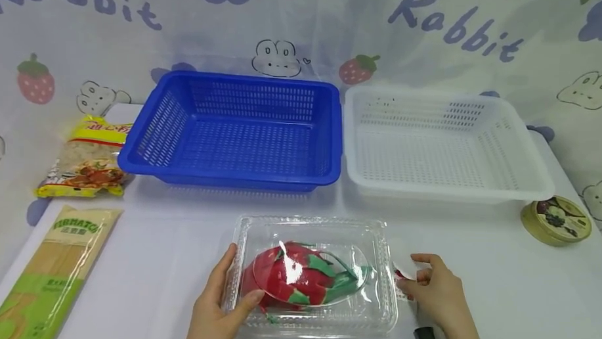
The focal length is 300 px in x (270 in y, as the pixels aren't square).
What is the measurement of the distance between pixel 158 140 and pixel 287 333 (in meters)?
0.413

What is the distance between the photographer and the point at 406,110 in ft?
2.127

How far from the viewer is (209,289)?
14.48 inches

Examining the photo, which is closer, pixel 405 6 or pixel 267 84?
pixel 405 6

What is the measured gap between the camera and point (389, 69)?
0.579 m

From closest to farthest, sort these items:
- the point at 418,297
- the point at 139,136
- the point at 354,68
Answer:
the point at 418,297, the point at 139,136, the point at 354,68

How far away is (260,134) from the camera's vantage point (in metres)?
0.653

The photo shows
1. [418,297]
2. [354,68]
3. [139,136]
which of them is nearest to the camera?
[418,297]

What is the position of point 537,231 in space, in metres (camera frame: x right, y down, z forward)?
(0.422, 0.122, 0.526)

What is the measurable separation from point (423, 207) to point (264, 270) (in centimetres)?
32.6

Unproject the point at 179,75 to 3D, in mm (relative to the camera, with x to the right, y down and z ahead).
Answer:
(-236, -204, 600)

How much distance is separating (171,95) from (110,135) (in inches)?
5.28

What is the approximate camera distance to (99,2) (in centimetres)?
49.9

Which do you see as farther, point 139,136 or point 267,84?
point 267,84

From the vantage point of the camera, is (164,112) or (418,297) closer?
(418,297)

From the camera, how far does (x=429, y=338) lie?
0.420 metres

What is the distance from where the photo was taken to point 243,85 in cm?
62.1

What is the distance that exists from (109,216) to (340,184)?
1.313ft

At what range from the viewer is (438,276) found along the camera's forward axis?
428mm

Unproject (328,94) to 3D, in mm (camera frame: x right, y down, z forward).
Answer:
(54, -166, 598)

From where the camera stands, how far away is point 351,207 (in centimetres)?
56.0

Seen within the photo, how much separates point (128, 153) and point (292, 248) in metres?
0.301

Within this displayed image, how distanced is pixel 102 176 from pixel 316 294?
40.4 cm
